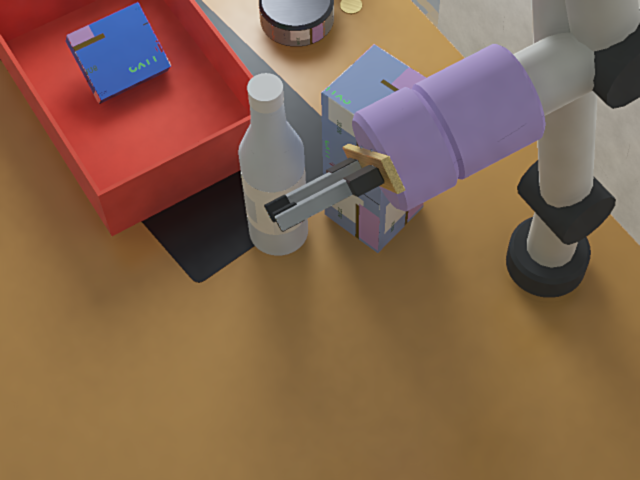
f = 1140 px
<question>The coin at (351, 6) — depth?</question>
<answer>Somewhere near 131 centimetres.</answer>
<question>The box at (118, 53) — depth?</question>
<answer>Somewhere near 123 centimetres.</answer>
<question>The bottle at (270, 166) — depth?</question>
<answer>Somewhere near 102 centimetres.</answer>
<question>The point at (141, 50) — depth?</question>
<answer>Somewhere near 123 centimetres.</answer>
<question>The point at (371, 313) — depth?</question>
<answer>Somewhere near 111 centimetres.</answer>
